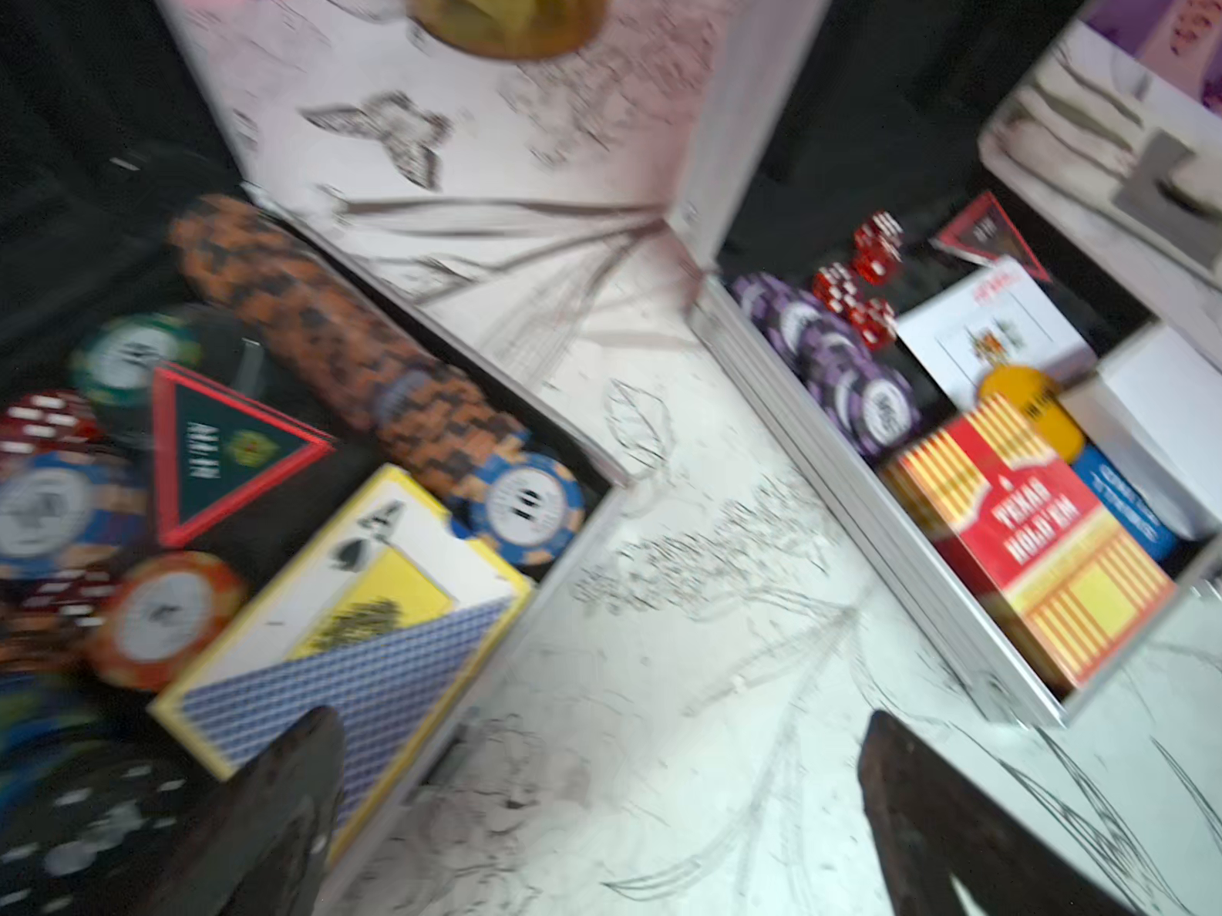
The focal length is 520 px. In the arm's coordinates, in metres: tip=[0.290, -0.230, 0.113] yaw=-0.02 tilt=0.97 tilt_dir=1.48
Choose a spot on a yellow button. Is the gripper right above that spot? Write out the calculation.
Yellow button: pixel (1021, 384)
Where the gripper would land: (574, 742)
Offset right in the image ~ 0.204 m
Offset up in the image ~ 0.138 m
Image right, in the arm's axes = (cos(yaw), sin(yaw)) = (cos(-0.02), sin(-0.02)) = (1.000, -0.020)
Image up, in the arm's axes = (-sin(yaw), cos(yaw)) = (0.020, 1.000)
Move = offset right * image right + offset up * image up = 0.204 * (1.000, -0.020) + 0.138 * (0.020, 1.000) = (0.207, 0.134) m
New position = tip + move = (0.290, -0.230) + (0.207, 0.134) = (0.497, -0.096) m
Distance to move = sqrt(0.207**2 + 0.134**2) = 0.247 m
Lined up (within 0.02 m)? 0.247 >= 0.02, so no
